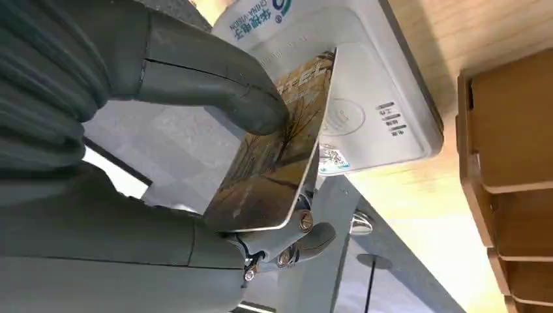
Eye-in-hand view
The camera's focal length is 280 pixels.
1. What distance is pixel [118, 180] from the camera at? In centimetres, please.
Approximately 246.3 cm.
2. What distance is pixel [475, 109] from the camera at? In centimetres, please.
Approximately 12.9 cm.
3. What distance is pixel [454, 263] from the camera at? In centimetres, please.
Approximately 29.7 cm.
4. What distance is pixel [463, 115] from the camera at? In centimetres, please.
Approximately 12.5 cm.
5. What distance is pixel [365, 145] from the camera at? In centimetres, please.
Approximately 16.4 cm.
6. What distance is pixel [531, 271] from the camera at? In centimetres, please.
Approximately 11.7 cm.
